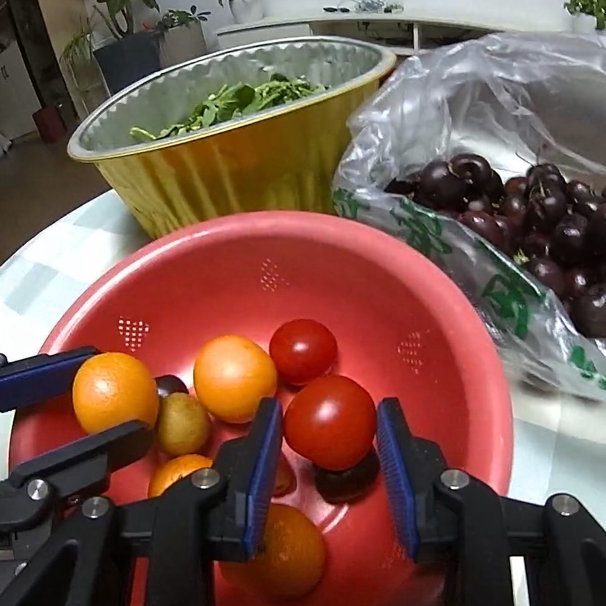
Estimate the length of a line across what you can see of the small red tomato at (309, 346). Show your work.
Real size ≈ 2.9 cm
Edge pixels: (274, 363), (333, 335)
Size in the image = √((333 - 274)² + (363 - 335)²) = 65 px
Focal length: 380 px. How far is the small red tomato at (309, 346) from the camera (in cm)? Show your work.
Distance from the camera = focal length × real size / size in the image = 380 × 2.9 / 65 = 17.0 cm
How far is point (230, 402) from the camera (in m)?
0.15
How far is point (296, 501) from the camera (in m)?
0.14
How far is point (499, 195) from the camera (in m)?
0.23
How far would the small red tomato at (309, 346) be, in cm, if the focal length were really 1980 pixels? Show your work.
Distance from the camera = focal length × real size / size in the image = 1980 × 2.9 / 65 = 88.3 cm
